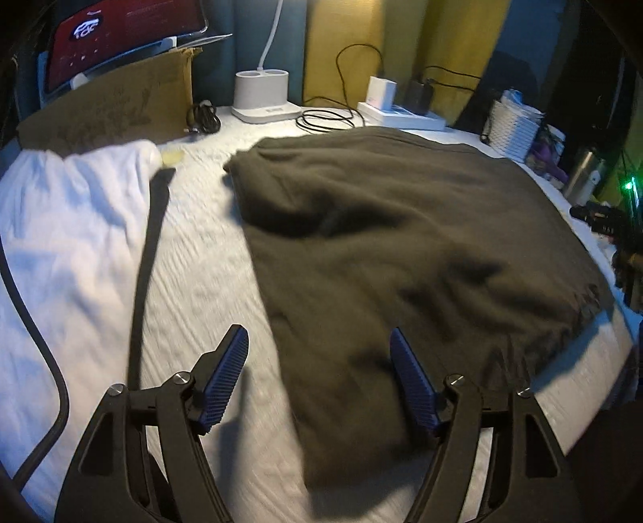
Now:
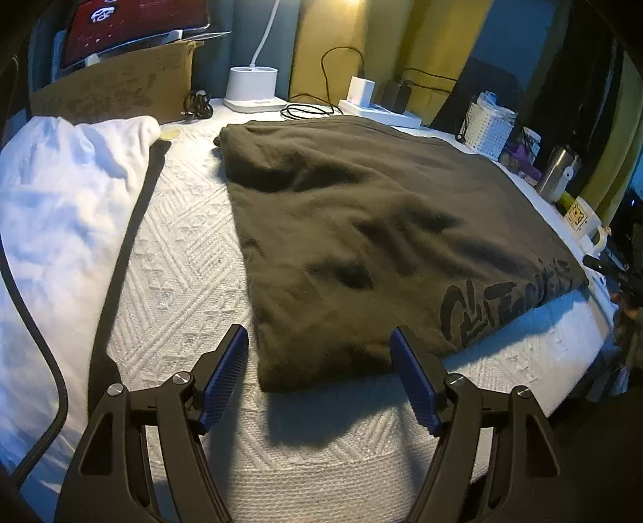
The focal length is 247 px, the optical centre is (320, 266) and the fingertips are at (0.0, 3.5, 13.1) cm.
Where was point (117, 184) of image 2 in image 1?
[117, 236]
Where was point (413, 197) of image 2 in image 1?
[455, 237]
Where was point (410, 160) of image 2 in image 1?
[445, 179]
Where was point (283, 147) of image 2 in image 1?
[305, 180]
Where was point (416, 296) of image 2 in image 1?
[457, 365]
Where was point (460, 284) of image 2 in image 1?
[501, 343]
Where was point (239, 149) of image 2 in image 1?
[254, 186]
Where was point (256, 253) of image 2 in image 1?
[286, 329]
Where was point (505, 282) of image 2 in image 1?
[543, 332]
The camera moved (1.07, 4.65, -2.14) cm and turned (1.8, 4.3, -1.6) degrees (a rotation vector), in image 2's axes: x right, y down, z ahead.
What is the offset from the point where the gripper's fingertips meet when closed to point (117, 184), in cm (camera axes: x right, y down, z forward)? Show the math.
Same point in image 1: (117, 236)
Lens distortion: too large to triangulate
Estimated depth ~ 14.5 cm
Right of the camera ~ -16.9 cm
Down from the camera ~ -6.9 cm
From the fingertips = (right, down, depth) - fingertips = (-16.9, -6.9, 14.5) - (0.0, 3.5, 13.1) = (-16.9, -10.4, 1.4) cm
Between the fingers? no
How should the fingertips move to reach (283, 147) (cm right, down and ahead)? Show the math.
Same point in image 1: (305, 180)
Lens distortion: too large to triangulate
Estimated depth ~ 19.8 cm
Right of the camera ~ -3.3 cm
Down from the camera ~ -10.6 cm
From the fingertips = (right, down, depth) - fingertips = (-3.3, -10.6, 19.8) - (0.0, 3.5, 13.1) = (-3.3, -14.1, 6.7) cm
Between the fingers? no
